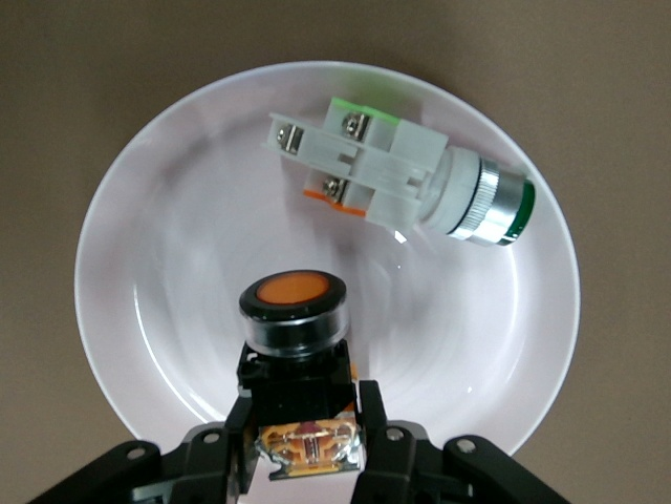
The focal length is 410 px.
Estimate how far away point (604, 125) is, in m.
0.141
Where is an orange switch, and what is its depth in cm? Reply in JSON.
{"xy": [293, 315], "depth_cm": 12.2}
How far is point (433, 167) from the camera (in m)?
0.113
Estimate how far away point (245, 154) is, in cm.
14.5
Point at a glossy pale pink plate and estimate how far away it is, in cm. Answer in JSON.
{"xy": [148, 273], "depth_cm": 16.1}
